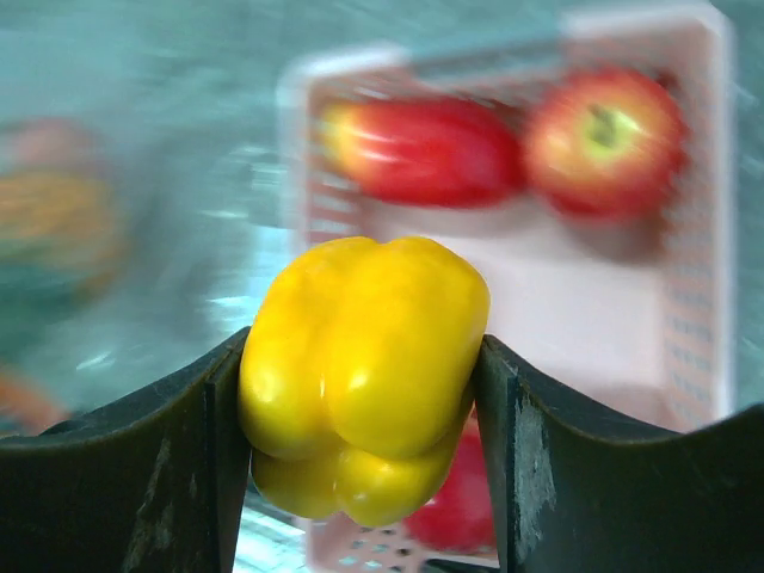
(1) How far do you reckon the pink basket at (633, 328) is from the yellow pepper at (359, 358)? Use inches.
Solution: approx. 9.2 inches
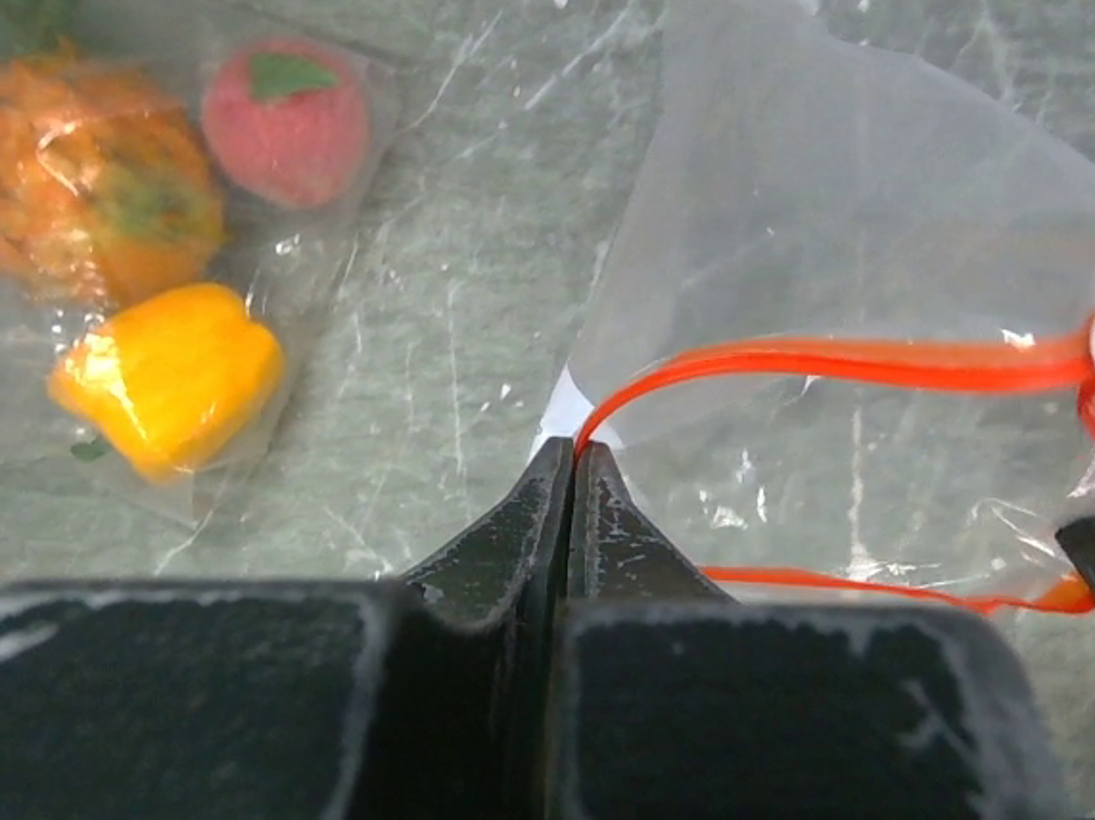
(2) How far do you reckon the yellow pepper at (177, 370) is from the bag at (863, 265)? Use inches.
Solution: approx. 13.5 inches
